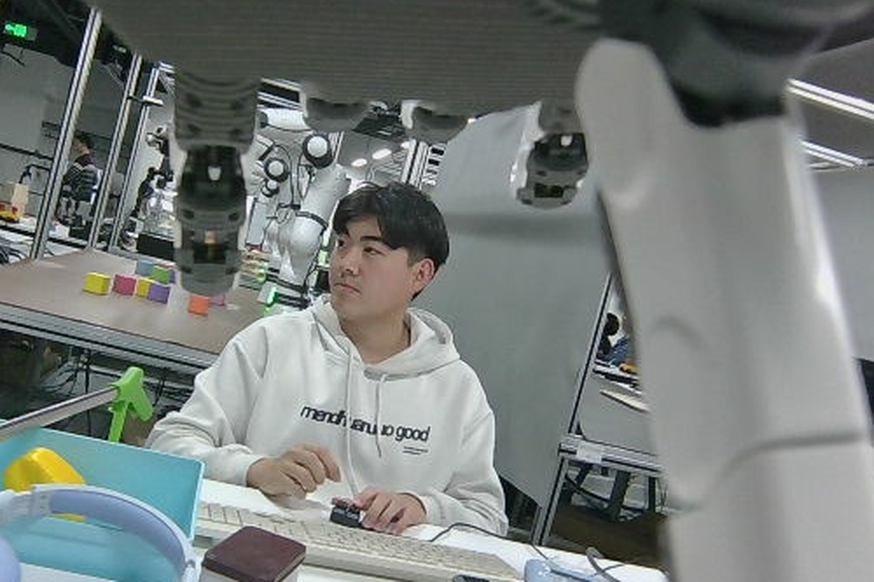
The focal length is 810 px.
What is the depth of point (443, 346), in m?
1.54
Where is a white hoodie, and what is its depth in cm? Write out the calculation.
Location: (406, 422)
Endpoints: (203, 371), (493, 430)
Apparent size = √((493 − 203)² + (430 − 371)²) = 296 px
Actual size ≈ 54.9 cm
Depth = focal length × actual size ÷ apparent size = 810 × 54.9 ÷ 296 = 150.2 cm
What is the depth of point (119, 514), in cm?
66.9
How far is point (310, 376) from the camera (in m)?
1.45
